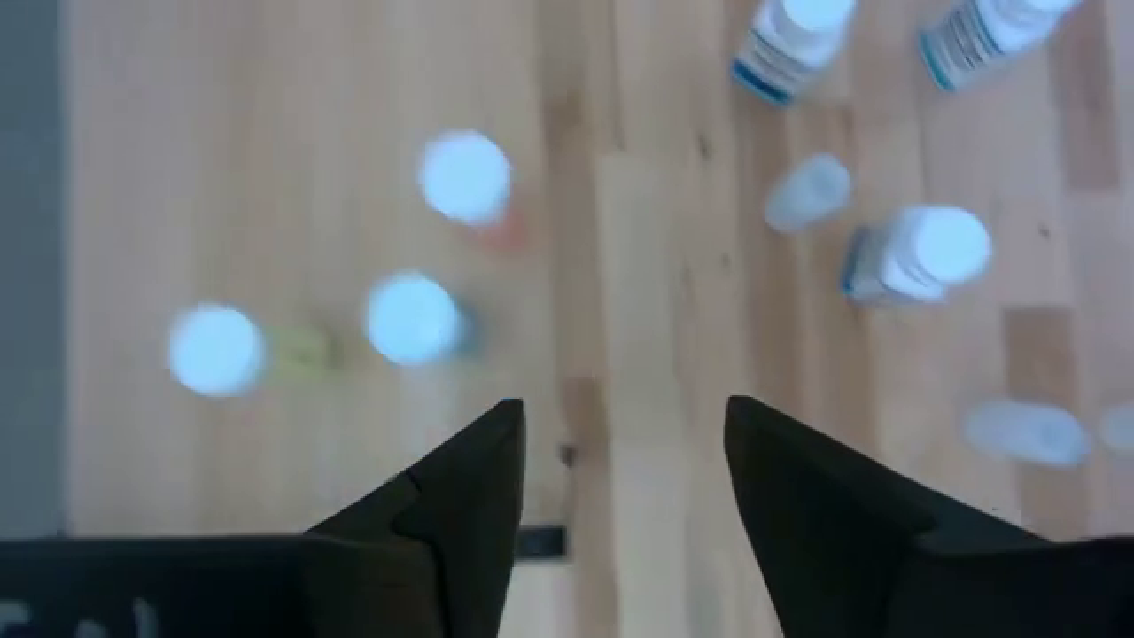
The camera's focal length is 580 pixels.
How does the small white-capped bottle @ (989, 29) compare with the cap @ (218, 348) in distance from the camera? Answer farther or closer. farther
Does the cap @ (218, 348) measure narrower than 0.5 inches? No
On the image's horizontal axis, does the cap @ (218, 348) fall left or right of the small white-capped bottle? left
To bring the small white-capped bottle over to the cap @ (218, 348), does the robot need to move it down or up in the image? down
